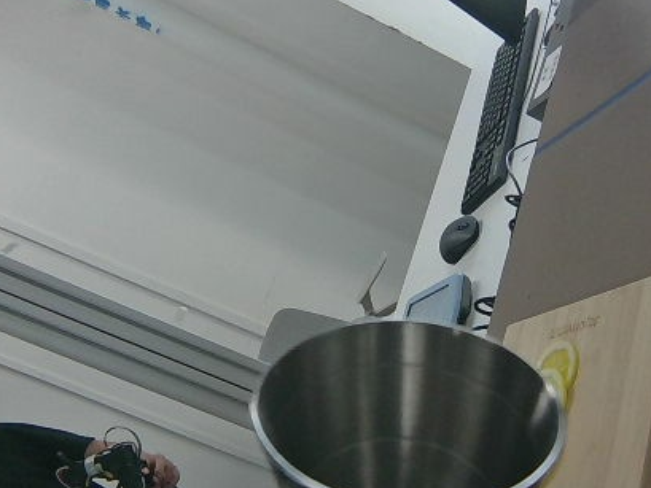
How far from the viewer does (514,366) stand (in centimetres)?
18.0

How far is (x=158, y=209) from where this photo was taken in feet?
8.98

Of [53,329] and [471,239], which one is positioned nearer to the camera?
[53,329]

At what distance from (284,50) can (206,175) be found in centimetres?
56.0

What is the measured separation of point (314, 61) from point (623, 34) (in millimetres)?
1929

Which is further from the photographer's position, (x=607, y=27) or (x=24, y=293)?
(x=607, y=27)

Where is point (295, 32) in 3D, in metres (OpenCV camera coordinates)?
(-0.105, -0.736, 2.573)

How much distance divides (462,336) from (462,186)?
1.31 meters

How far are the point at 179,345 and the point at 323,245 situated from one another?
220.4cm

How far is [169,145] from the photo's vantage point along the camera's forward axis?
9.256 ft

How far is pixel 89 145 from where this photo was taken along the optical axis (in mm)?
2738

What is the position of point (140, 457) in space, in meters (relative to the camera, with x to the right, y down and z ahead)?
(-0.343, 0.397, 1.385)

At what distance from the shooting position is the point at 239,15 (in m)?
2.59

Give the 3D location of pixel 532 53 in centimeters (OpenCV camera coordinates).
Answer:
(39.0, -36.0, 138.7)

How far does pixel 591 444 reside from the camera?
52.4 cm

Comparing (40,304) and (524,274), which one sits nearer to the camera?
(40,304)

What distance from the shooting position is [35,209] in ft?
8.58

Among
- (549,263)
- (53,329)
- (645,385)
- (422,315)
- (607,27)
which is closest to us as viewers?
(645,385)

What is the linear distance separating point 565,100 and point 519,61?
1.790ft

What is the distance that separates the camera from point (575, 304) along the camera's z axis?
0.63 meters

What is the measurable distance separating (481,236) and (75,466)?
783mm

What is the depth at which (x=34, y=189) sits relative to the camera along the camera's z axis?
2.63 meters

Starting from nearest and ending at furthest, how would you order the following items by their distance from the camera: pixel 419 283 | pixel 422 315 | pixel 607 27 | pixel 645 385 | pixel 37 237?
pixel 645 385 → pixel 607 27 → pixel 422 315 → pixel 419 283 → pixel 37 237
